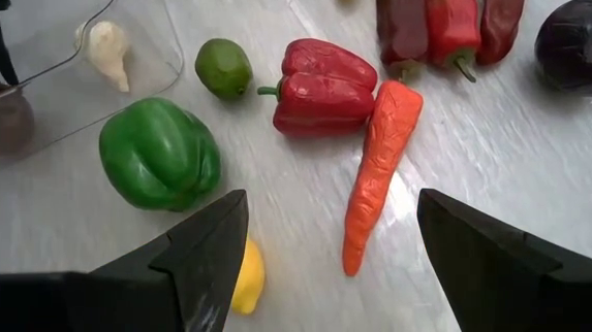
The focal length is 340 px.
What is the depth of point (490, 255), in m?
0.07
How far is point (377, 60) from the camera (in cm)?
30.4
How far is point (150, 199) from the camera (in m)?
0.23
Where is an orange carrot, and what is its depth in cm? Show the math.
Position in the image: (382, 167)
Endpoints: (343, 270), (404, 86)
Size in pixels = sqrt((404 - 343)^2 + (270 - 86)^2) = 194 px
Physical size: about 14.4 cm
Distance from the camera = focal length * physical size / size in pixels = 340 * 14.4 / 194 = 25.2 cm
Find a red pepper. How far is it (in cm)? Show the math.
Position in the image: (319, 91)
Endpoints: (279, 84), (373, 98)
Size in pixels = sqrt((373 - 279)^2 + (98 - 84)^2) = 95 px
Physical size: about 6.8 cm
Distance from the camera = focal length * physical size / size in pixels = 340 * 6.8 / 95 = 24.3 cm
